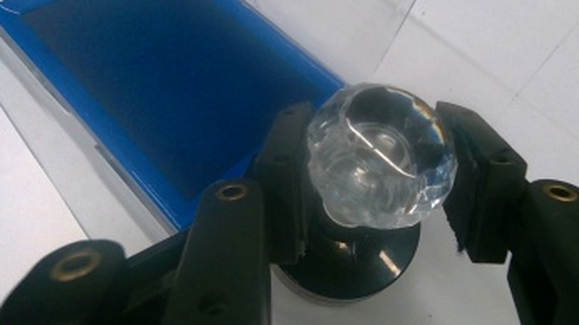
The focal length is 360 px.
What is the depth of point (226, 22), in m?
0.165
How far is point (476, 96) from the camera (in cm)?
18.1
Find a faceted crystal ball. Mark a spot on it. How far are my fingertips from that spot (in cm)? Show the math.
Where the fingertips would meet: pixel (372, 152), depth ~ 11.2 cm
Faceted crystal ball: pixel (382, 165), depth ~ 8.3 cm
Forward = object depth - fingertip depth = 8.3 - 11.2 = -2.9 cm
Right of the fingertips ~ 0.0 cm
Down from the fingertips ~ 0.1 cm
Distance = sqrt(forward**2 + right**2 + down**2) = sqrt((-2.9)**2 + 0.0**2 + 0.1**2) = 2.9 cm
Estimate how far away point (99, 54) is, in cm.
14.7
